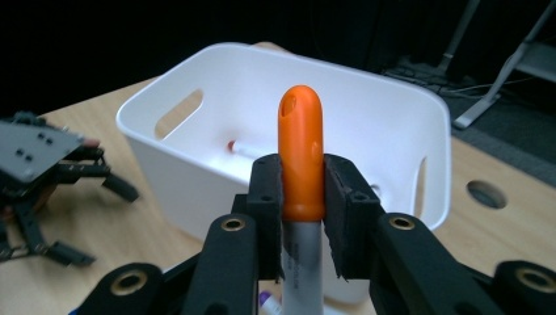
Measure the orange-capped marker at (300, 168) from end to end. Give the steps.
Physical size ~ 5.1 cm
Edges: (299, 85), (302, 221)
Size in pixels = sqrt((302 - 299)**2 + (221 - 85)**2) = 136 px
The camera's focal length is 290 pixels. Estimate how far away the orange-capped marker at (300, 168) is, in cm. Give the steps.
Distance from the camera = focal length * physical size / size in pixels = 290 * 5.1 / 136 = 10.9 cm
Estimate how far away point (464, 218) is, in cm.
35.4
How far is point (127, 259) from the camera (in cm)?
29.6
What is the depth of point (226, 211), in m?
0.23
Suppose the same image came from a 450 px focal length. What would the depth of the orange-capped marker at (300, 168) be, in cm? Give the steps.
Distance from the camera = focal length * physical size / size in pixels = 450 * 5.1 / 136 = 16.9 cm
